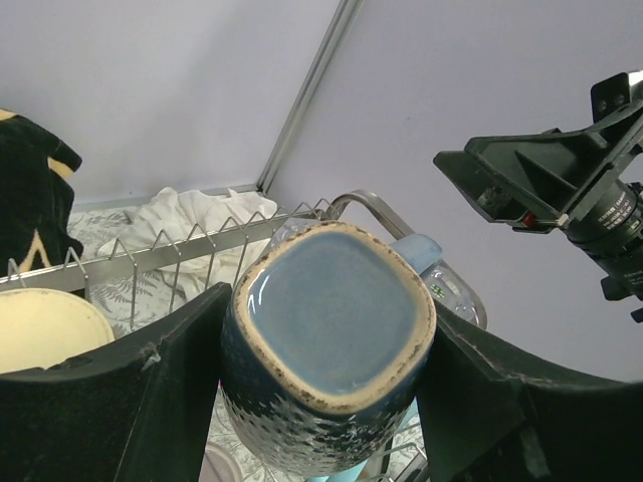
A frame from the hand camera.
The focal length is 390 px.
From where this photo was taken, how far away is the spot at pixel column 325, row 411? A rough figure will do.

79 millimetres

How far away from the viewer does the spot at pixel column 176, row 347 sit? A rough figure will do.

91 millimetres

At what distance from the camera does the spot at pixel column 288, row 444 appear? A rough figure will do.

98 millimetres

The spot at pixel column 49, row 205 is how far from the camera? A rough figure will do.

494 millimetres

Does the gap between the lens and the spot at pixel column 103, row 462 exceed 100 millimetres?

no

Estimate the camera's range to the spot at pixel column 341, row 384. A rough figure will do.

80 millimetres

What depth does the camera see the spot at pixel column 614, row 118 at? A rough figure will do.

267 millimetres

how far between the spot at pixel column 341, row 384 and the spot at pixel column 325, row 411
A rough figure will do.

6 millimetres

